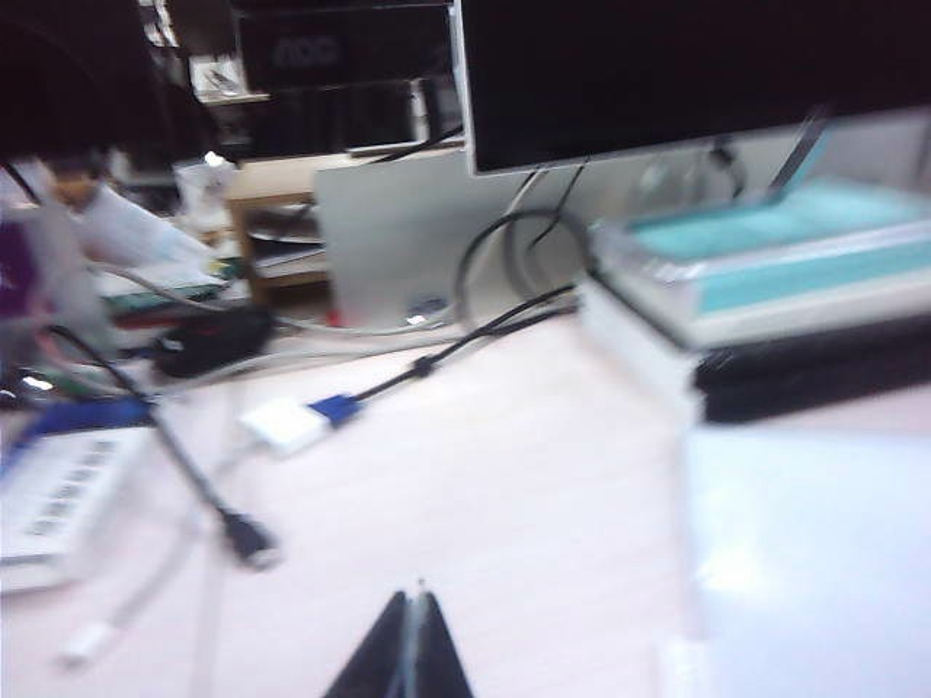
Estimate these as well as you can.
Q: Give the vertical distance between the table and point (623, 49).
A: 0.244 metres
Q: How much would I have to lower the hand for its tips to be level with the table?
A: 0.188 metres
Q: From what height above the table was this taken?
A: 0.262 metres
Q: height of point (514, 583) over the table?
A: 0.000 metres
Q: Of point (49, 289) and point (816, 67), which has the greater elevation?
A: point (816, 67)
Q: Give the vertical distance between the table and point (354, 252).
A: 0.085 metres
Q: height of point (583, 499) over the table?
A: 0.000 metres
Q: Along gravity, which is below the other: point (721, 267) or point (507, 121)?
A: point (721, 267)
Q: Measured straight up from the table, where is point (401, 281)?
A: 0.049 metres
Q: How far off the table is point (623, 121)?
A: 0.198 metres
